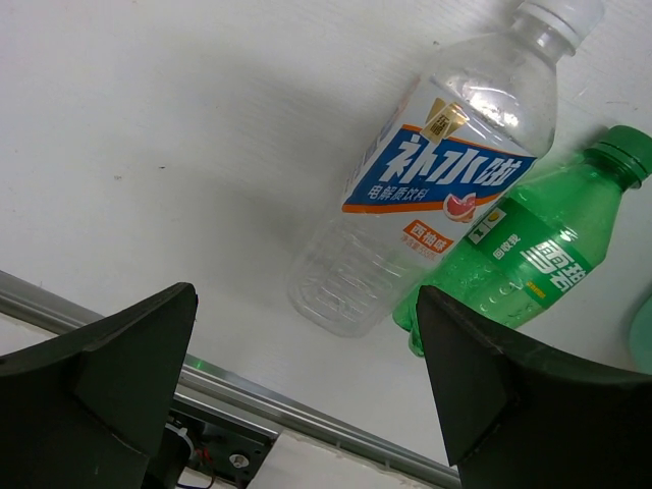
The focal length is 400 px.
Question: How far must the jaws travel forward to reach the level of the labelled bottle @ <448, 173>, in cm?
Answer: 5.5 cm

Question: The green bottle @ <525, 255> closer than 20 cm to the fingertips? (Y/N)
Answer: Y

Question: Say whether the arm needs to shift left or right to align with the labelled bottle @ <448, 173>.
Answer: right

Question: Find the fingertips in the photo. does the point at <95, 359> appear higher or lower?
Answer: lower

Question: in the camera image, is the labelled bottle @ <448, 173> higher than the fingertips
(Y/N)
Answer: Y

